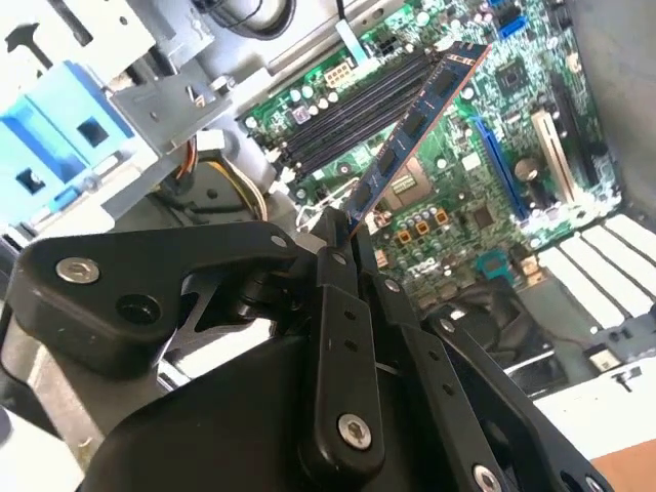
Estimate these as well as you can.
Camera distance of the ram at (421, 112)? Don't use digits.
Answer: Fourteen centimetres
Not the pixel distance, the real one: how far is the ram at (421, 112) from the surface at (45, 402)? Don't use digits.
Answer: Thirteen centimetres
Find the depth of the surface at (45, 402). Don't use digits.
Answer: Seven centimetres
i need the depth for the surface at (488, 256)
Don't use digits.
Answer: Thirty-eight centimetres
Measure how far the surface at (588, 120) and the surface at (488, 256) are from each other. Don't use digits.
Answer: Fourteen centimetres
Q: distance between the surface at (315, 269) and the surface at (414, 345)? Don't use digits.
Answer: Three centimetres
